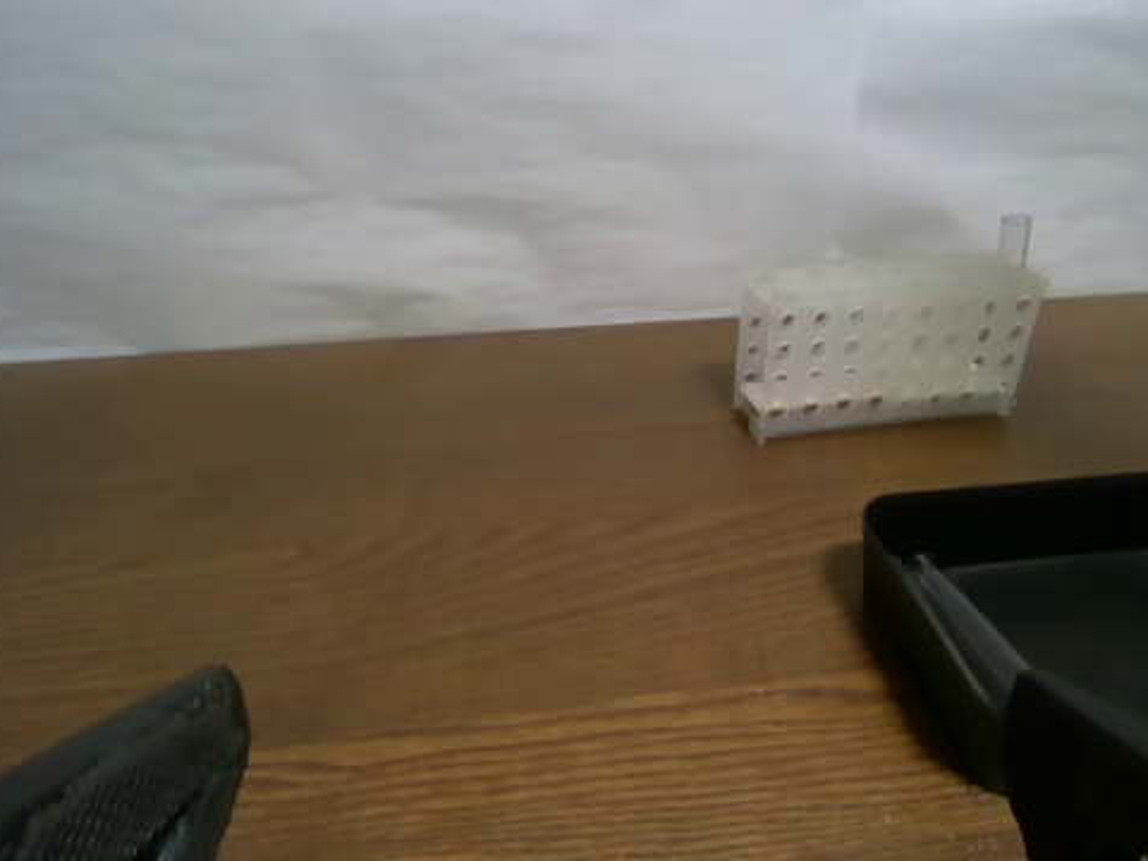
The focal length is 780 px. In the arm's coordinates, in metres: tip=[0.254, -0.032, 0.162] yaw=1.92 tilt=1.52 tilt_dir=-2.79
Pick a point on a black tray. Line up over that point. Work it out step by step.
Black tray: pixel (1146, 587)
Where the gripper would land: below the image
Gap right in the image ~ 0.236 m
Gap up in the image ~ 0.231 m
Image right, in the arm's axes = (cos(yaw), sin(yaw)) = (cos(1.92), sin(1.92)) = (-0.342, 0.940)
Image up, in the arm's axes = (-sin(yaw), cos(yaw)) = (-0.940, -0.342)
Move = gap right * image right + gap up * image up = 0.236 * (-0.342, 0.940) + 0.231 * (-0.940, -0.342) = (-0.298, 0.143) m
Target = tip + move = (0.254, -0.032) + (-0.298, 0.143) = (-0.044, 0.111) m
Length of the move = sqrt((-0.298)**2 + 0.143**2) = 0.331 m
Already lined up (within 0.02 m)? 0.331 >= 0.02, so no
